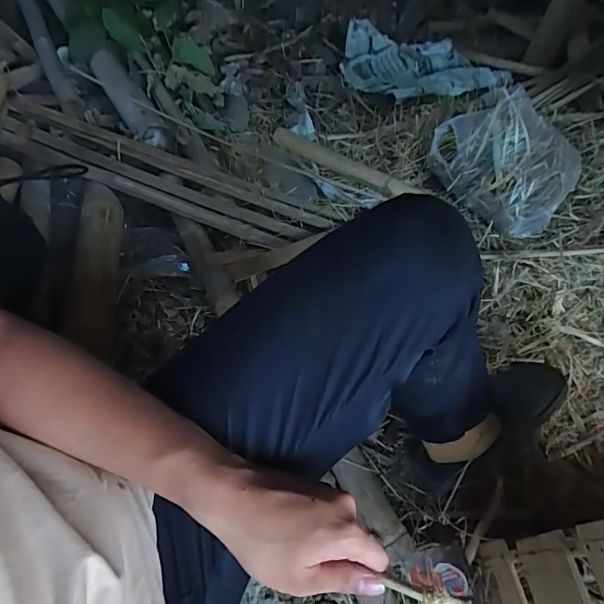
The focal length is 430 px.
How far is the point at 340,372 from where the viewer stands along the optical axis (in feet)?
1.077

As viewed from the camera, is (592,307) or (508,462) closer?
(508,462)

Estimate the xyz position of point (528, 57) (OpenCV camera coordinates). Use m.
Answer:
(0.761, -0.825, 1.454)

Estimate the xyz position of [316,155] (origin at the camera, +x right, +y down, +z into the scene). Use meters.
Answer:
(0.036, -0.359, 1.059)

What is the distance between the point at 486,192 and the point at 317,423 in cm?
76.2

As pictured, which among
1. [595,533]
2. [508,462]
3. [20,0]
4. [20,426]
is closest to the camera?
[20,426]

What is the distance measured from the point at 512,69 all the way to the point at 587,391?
1119 mm

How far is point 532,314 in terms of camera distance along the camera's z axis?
0.836m

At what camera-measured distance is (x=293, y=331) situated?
346 mm

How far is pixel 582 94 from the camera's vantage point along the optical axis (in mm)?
1304

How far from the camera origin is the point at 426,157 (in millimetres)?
1005

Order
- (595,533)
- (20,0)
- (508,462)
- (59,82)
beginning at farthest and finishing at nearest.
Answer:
1. (20,0)
2. (59,82)
3. (508,462)
4. (595,533)

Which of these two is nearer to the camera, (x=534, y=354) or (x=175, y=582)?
(x=175, y=582)

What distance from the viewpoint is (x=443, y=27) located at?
162.9 centimetres

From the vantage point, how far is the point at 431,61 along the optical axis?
1334 millimetres

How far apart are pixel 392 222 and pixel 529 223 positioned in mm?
703

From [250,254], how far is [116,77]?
59.6cm

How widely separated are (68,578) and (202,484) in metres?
0.091

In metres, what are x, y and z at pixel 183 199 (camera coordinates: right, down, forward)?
(-0.237, -0.206, 0.865)

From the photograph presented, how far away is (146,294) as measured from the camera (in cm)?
78.1

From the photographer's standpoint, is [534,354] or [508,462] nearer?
[508,462]

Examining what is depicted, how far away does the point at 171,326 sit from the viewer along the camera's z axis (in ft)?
2.547
